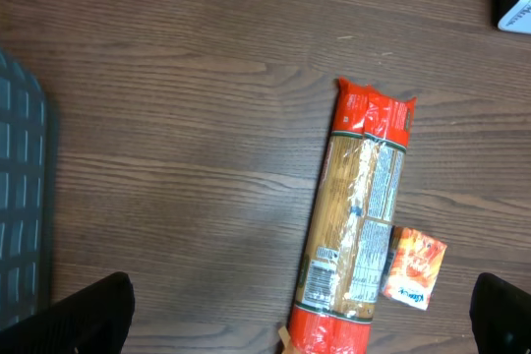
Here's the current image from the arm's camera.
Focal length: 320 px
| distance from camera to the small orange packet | 13.0 inches. |
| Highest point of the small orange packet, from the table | 1.2 inches. |
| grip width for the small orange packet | 2.2 inches. |
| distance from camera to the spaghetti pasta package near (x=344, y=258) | 12.5 inches. |
